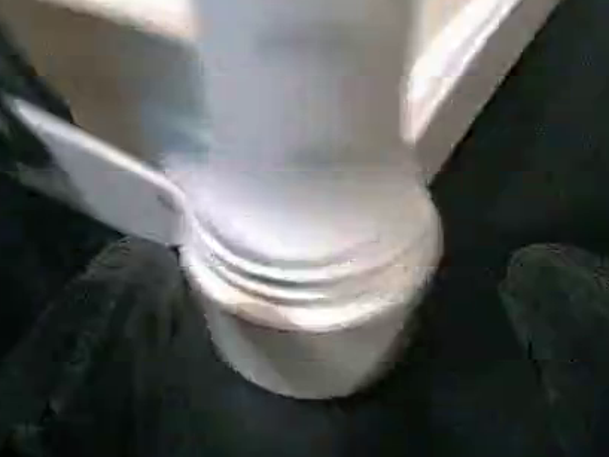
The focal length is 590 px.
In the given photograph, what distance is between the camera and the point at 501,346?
15.8cm

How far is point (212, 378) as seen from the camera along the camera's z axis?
15.3 cm

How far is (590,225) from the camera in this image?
0.186 m

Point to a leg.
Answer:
(300, 40)

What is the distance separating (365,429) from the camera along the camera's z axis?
5.61 inches

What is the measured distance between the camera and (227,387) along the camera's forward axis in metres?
0.151

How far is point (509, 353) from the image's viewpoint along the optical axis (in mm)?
156
